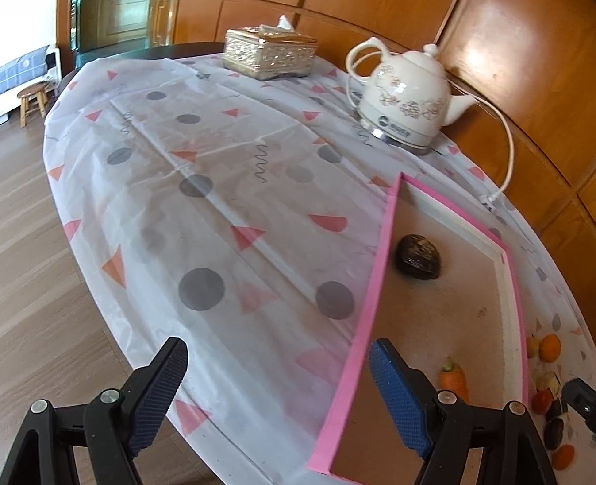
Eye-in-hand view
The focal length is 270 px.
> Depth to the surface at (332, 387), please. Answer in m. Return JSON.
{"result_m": 0.152}
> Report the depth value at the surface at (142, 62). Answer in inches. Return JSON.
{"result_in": 15.9}
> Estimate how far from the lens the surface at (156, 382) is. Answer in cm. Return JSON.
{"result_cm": 7.1}
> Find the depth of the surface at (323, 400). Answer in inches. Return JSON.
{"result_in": 5.7}
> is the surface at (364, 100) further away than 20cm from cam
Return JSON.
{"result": true}
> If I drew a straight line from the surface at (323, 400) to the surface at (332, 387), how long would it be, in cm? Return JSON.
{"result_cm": 1.0}
